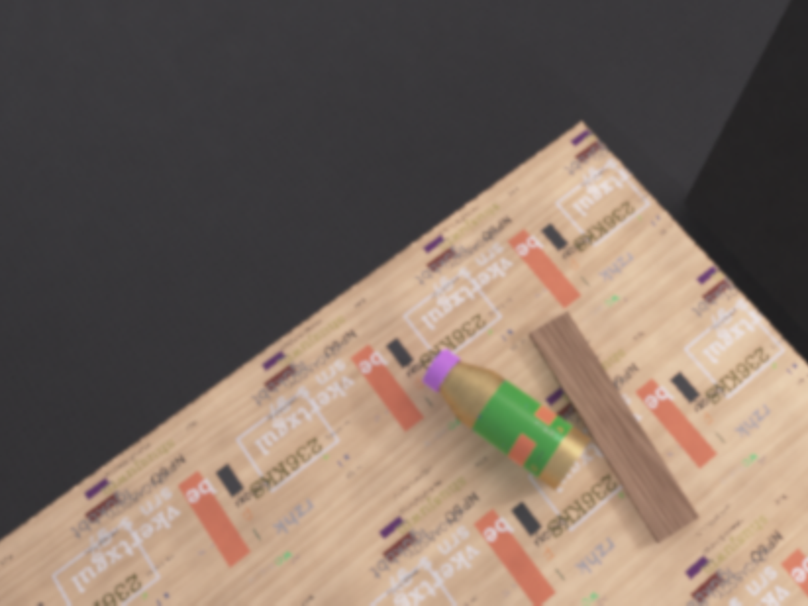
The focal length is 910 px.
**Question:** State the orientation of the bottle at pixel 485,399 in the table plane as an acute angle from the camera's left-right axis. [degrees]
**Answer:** 37

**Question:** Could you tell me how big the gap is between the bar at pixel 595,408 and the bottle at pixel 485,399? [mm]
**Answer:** 8

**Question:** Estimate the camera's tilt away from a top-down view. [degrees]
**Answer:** 17

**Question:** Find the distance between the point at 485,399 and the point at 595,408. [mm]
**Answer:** 88

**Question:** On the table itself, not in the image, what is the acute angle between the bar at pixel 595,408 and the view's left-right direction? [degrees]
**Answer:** 61

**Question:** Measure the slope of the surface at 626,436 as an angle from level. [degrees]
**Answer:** 0

